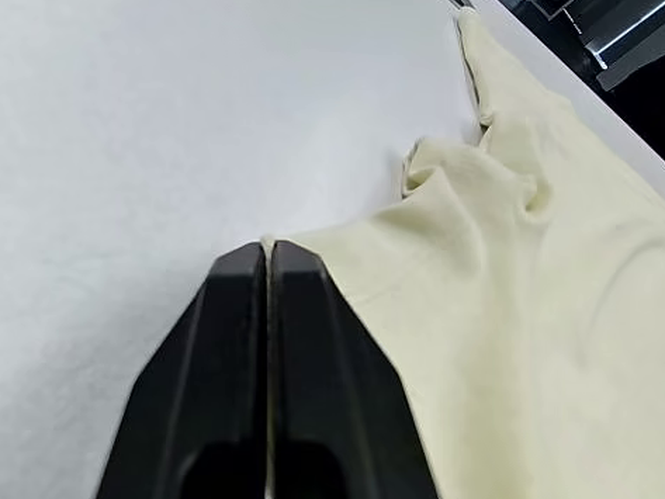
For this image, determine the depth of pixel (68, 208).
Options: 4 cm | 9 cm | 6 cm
9 cm
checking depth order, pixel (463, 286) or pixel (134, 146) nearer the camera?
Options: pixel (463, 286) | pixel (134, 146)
pixel (134, 146)
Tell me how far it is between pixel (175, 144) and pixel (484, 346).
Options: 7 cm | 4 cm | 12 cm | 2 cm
12 cm
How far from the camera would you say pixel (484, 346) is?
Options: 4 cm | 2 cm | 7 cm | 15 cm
15 cm
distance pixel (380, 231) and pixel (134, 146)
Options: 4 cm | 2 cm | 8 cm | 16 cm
8 cm
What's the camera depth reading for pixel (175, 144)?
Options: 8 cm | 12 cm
12 cm
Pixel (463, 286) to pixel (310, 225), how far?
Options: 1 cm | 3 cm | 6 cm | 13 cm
6 cm
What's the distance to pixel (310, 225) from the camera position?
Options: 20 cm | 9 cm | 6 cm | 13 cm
13 cm
